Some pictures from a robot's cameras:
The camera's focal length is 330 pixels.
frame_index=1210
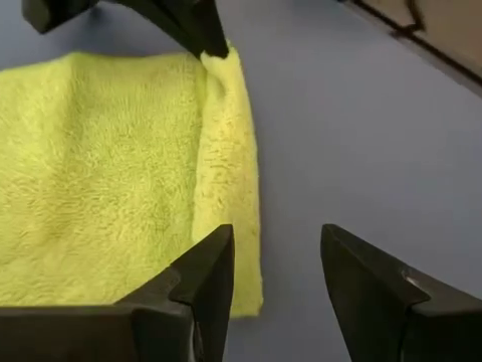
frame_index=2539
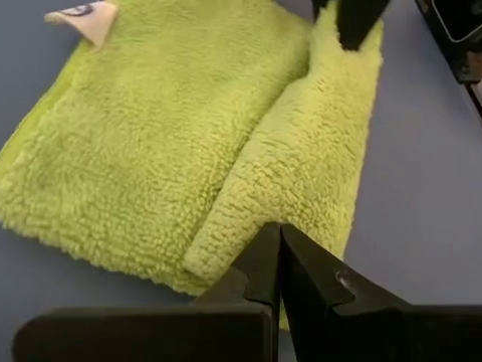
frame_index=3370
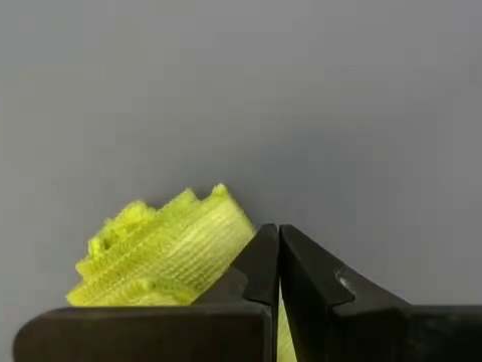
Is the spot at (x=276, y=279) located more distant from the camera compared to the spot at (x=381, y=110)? Nope
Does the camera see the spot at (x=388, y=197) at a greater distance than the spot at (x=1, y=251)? Nope
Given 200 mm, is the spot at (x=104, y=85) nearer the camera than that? Yep
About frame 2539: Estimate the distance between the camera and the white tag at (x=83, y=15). 135 mm
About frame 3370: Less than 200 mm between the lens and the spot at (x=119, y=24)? Yep
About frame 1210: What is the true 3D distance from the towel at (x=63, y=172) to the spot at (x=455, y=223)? 203 mm
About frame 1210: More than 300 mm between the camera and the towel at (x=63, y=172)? Nope
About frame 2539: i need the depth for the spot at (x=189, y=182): 124 mm
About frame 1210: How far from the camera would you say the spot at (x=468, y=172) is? 163 mm
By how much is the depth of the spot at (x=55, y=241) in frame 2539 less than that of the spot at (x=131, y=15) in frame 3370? 26 mm
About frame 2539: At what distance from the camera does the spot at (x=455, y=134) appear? 202 mm
